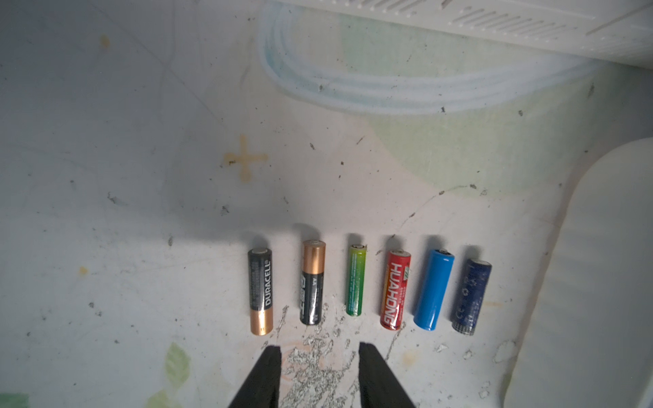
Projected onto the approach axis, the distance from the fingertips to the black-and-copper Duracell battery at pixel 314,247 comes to 5 cm.
